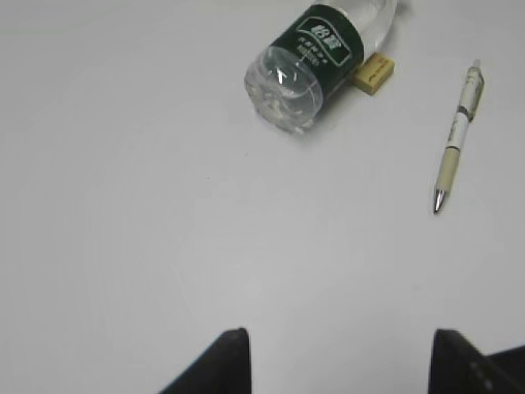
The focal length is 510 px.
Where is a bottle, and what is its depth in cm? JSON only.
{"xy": [323, 47], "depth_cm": 36.5}
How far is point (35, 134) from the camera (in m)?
0.40
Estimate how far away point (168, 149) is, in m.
0.39
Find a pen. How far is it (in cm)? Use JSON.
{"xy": [473, 87], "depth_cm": 40.6}
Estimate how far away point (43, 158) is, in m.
0.39
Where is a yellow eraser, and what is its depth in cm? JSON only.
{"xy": [376, 69], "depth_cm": 41.1}
